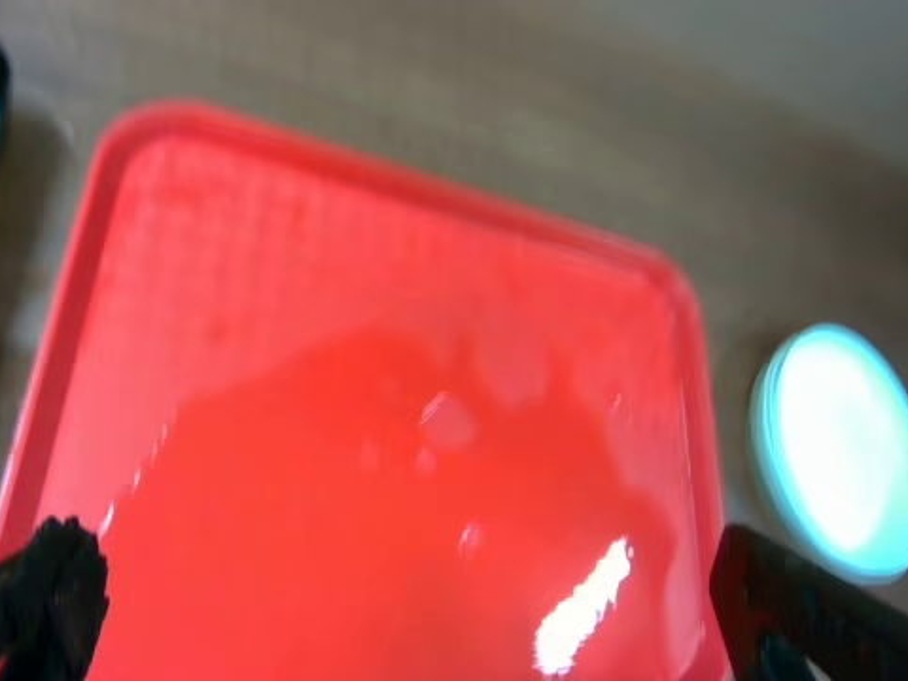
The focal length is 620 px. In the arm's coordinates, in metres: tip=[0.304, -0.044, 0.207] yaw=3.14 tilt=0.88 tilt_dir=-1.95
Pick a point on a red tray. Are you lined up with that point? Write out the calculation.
Red tray: pixel (366, 422)
Spot straight below the gripper: (215, 556)
Error right in the picture ≈ 0.071 m
Error up in the picture ≈ 0.069 m
Picture right, in the arm's axes = (cos(yaw), sin(yaw)) = (cos(3.14), sin(3.14)) = (-1.000, 0.002)
Picture up, in the arm's axes = (-sin(yaw), cos(yaw)) = (-0.002, -1.000)
Move = error right × picture right + error up × picture up = 0.071 × (-1.000, 0.002) + 0.069 × (-0.002, -1.000) = (-0.071, -0.069) m
Target = tip + move = (0.304, -0.044) + (-0.071, -0.069) = (0.233, -0.113) m
Length of the move = √((-0.071)² + (-0.069)²) = 0.099 m
Lined up (within 0.02 m)? 0.099 ≥ 0.02, so no
